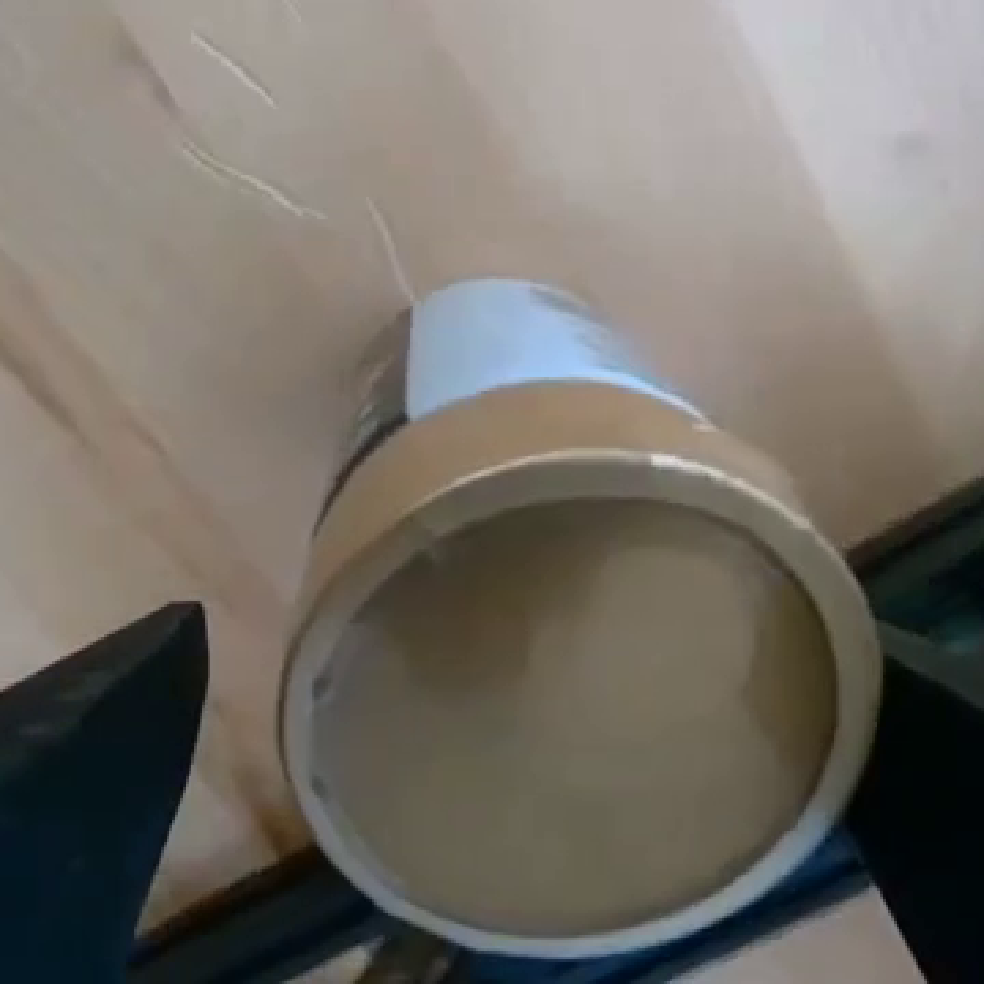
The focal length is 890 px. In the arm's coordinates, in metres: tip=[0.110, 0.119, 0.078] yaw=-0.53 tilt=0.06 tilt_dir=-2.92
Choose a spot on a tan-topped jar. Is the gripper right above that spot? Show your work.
Tan-topped jar: at (569, 695)
Going straight down, the gripper lands at: (515, 645)
Offset right in the picture ≈ 0.004 m
Offset up in the picture ≈ 0.008 m, after correcting for the viewing angle (in raw pixels, the point is below the landing spot)
Picture right, in the arm's axes = (cos(yaw), sin(yaw)) = (cos(-0.53), sin(-0.53)) = (0.863, -0.506)
Picture up, in the arm's axes = (-sin(yaw), cos(yaw)) = (0.506, 0.863)
Move = offset right × picture right + offset up × picture up = 0.004 × (0.863, -0.506) + 0.008 × (0.506, 0.863) = (0.008, 0.005) m
Target = tip + move = (0.110, 0.119) + (0.008, 0.005) = (0.118, 0.124) m
Length of the move = √(0.008² + 0.005²) = 0.009 m
Lined up (within 0.02 m)? 0.009 < 0.02, so yes
